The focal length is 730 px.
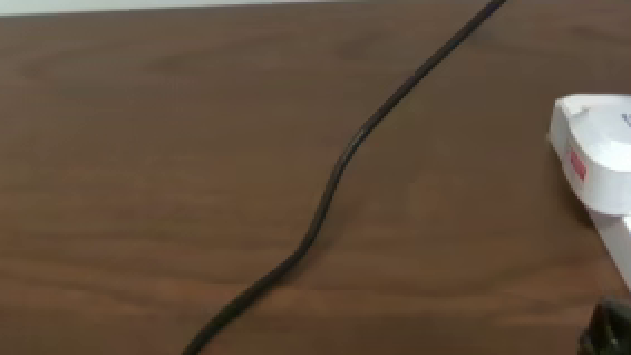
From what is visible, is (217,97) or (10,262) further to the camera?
(217,97)

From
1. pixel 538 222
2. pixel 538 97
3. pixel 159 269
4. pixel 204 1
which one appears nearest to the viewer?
pixel 159 269

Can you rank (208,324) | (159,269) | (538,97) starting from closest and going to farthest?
(208,324), (159,269), (538,97)

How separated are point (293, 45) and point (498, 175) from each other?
0.20 metres

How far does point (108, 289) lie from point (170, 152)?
0.11 metres

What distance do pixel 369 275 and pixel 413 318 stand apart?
0.098ft

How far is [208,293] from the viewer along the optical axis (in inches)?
13.12

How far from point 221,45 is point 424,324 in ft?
0.97

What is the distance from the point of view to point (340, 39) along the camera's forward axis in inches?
21.49

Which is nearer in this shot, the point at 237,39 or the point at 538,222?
the point at 538,222

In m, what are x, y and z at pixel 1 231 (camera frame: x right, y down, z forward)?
(-0.168, 0.029, 0.370)

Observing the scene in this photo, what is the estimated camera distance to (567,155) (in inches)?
14.61

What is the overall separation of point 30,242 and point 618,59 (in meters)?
0.39

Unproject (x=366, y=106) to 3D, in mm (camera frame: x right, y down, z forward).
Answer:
(31, -46, 467)

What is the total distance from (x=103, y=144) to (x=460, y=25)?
284 mm

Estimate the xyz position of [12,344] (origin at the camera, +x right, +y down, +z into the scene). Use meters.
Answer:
(-0.133, 0.074, 0.307)

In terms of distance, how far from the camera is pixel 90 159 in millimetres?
421

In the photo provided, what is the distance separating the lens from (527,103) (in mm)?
465

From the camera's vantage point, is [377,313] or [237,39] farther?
[237,39]

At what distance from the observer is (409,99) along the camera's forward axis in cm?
47.1

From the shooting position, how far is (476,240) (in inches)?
14.31

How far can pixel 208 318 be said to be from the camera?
1.056 ft

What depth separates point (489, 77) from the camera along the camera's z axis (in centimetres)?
49.2
